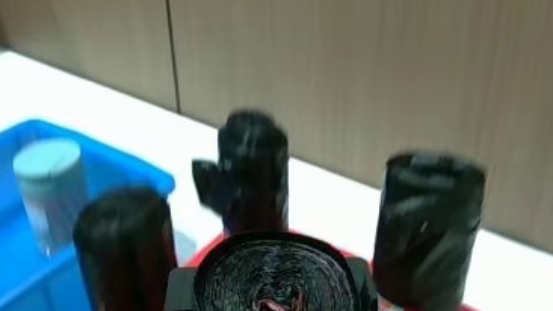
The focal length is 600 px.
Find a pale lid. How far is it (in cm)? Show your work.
Location: (49, 156)
Edge pixels: (14, 168), (81, 155)
Apparent size = √((81 − 14)² + (168 − 155)²) = 68 px
Physical size ≈ 4.7 cm
Depth = focal length × physical size / apparent size = 600 × 4.7 / 68 = 41.5 cm
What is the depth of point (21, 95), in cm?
71.2
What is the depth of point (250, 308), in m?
0.137
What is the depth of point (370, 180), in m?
0.535
